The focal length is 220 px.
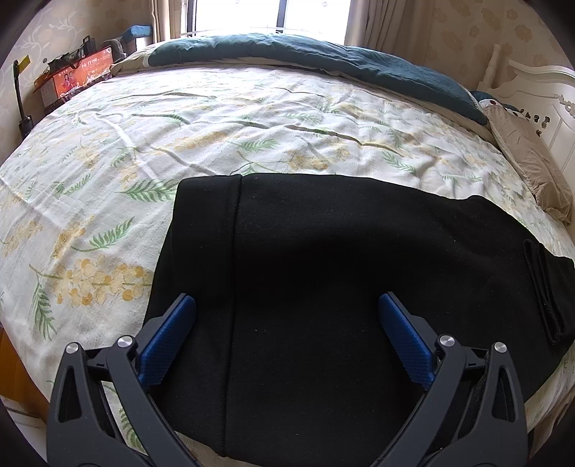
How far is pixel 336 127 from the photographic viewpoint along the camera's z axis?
27.1 centimetres

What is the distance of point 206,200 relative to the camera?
12.0cm

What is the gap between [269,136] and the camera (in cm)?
22.7

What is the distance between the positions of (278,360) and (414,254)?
9.8cm

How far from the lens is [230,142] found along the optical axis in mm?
213

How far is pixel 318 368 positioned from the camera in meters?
0.092

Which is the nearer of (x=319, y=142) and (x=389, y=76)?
(x=319, y=142)

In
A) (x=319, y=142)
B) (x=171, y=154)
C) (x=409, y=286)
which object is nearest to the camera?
(x=409, y=286)

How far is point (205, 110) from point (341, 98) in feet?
0.887

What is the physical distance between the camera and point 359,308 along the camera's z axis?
107mm

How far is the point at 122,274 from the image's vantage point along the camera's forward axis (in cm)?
11.0

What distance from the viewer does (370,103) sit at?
40.1 centimetres

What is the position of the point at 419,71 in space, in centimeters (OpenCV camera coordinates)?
(47.1, -57.4, 51.9)

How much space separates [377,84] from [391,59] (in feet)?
0.693

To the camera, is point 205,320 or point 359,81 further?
point 359,81

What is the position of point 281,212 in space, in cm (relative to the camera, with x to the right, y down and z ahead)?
(-0.3, -1.1, 12.0)

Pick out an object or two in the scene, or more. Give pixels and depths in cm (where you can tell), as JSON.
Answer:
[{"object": "dark teal quilt", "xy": [323, 58], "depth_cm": 49.6}, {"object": "pants", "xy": [323, 287], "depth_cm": 10.9}, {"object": "orange-red box", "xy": [83, 77]}, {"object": "bright window", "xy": [272, 14]}, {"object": "white carved headboard", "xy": [539, 89]}, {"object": "bed", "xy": [179, 119], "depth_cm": 24.6}]

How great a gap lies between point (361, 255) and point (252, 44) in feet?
2.410
